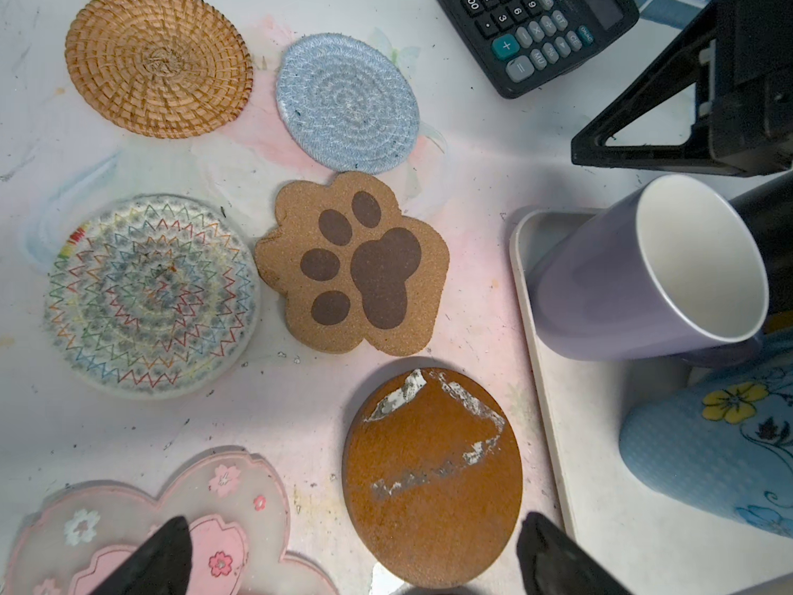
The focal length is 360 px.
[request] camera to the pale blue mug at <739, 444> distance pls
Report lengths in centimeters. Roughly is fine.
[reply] 18 centimeters
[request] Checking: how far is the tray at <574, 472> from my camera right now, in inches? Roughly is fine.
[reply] 9 inches
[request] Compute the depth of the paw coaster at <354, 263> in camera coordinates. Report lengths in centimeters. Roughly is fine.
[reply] 23 centimeters
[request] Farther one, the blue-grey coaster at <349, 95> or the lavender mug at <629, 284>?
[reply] the blue-grey coaster
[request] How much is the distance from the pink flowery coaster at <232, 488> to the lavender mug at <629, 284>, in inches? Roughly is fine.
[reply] 9 inches
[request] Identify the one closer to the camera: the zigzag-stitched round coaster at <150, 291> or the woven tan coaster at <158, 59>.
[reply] the zigzag-stitched round coaster
